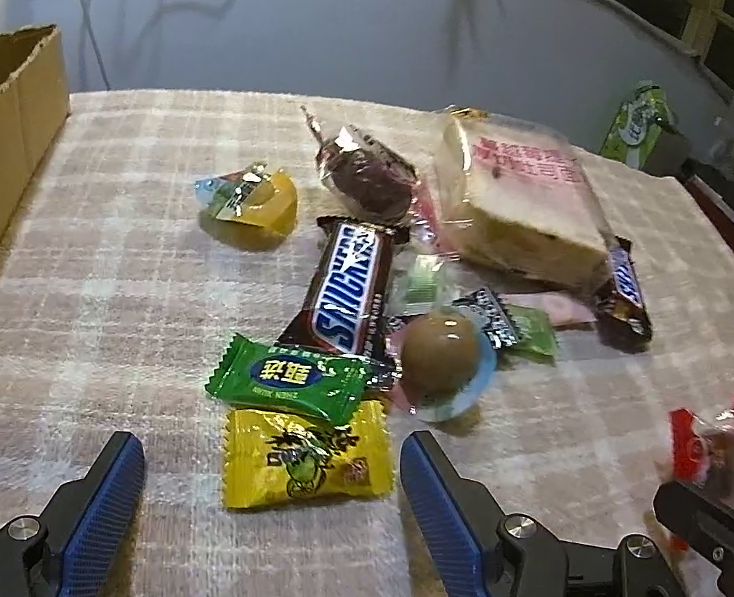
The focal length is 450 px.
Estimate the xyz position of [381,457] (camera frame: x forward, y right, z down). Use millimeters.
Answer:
(121, 5, 44)

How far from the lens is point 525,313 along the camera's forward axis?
0.190m

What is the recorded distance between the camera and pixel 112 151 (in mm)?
208

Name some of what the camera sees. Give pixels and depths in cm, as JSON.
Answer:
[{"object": "wrapped bread slice", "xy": [521, 194], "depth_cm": 20.9}, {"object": "yellow candy packet", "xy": [303, 454], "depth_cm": 11.5}, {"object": "green candy packet", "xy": [293, 379], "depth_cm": 13.0}, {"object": "round brown sweet", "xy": [438, 354], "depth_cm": 14.1}]

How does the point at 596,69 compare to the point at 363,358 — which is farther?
the point at 596,69

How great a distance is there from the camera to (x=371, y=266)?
0.528 ft

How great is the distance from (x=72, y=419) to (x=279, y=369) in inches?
2.61

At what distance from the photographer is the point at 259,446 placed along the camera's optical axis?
115 mm

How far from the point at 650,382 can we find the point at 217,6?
0.704 meters

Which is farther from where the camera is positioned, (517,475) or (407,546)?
(517,475)

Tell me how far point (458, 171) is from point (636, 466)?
6.36 inches

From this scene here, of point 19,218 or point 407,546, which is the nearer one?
point 407,546

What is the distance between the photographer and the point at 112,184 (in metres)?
0.189

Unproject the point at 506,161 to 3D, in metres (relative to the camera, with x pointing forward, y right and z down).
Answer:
(0.225, 0.077, -0.072)

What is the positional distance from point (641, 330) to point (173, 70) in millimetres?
715

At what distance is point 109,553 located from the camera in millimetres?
74

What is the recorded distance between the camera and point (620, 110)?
0.802 m

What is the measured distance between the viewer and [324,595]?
3.85 inches
